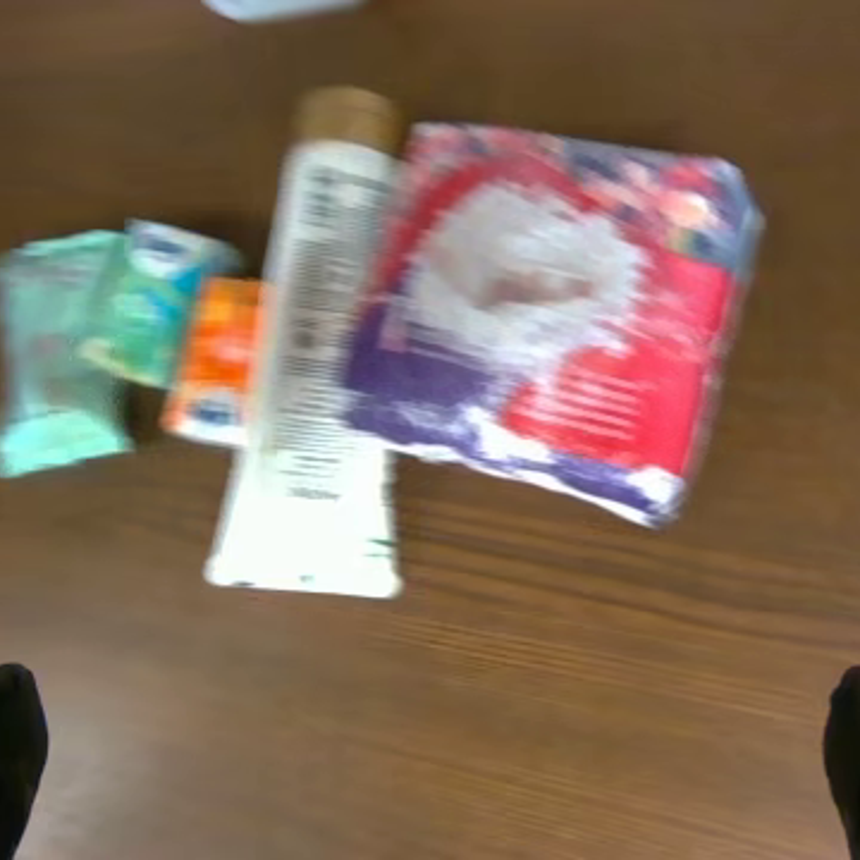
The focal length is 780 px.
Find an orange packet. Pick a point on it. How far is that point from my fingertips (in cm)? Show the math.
Where the fingertips would meet: at (421, 711), depth ≈ 9.5 cm
Orange packet: at (204, 416), depth ≈ 35.0 cm
Ahead = object depth − fingertip depth = 35.0 − 9.5 = 25.5 cm
Right of the fingertips ≈ -9.9 cm
Down from the fingertips ≈ -3.9 cm
Distance = √(ahead² + right² + down²) = √(25.5² + (-9.9)² + (-3.9)²) = 27.6 cm
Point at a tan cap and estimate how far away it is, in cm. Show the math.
Location: (342, 115)
Opposite edges: (300, 109), (402, 124)
Span in pixels = √((402 − 300)² + (124 − 109)²) = 103 px
Actual span ≈ 4.5 cm
Depth = focal length × actual span ÷ span in pixels = 780 × 4.5 ÷ 103 = 34.1 cm
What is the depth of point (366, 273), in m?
0.321
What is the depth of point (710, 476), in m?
0.298
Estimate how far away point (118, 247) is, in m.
0.381
